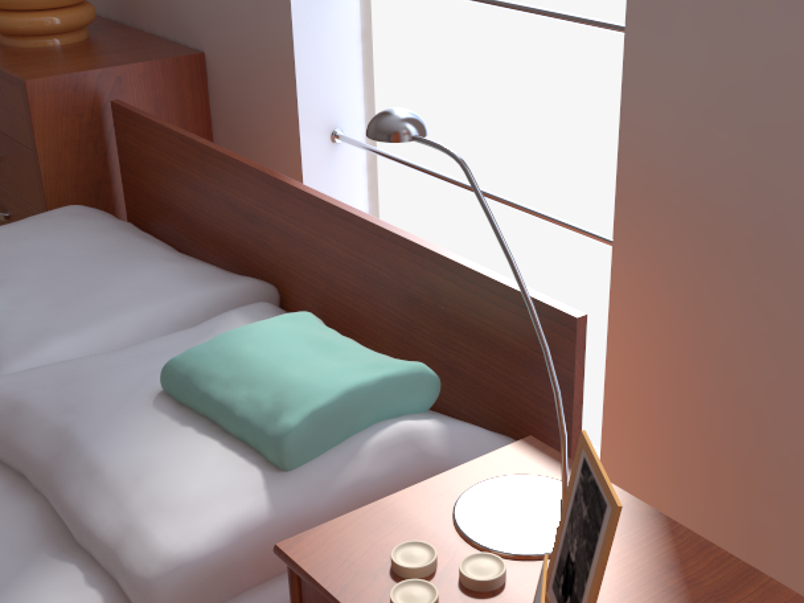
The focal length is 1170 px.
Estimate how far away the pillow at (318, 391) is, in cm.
163.8
